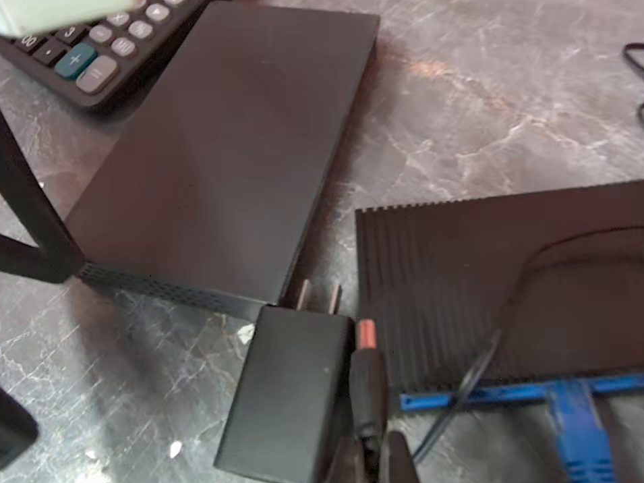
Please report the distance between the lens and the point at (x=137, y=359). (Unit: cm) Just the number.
19.5
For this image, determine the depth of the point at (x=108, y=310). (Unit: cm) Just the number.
20.9
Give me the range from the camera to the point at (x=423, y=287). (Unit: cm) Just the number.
15.7
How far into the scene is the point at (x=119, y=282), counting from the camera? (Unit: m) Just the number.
0.201
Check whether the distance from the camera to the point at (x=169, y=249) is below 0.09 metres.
No.
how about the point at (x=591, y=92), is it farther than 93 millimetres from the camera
Yes.
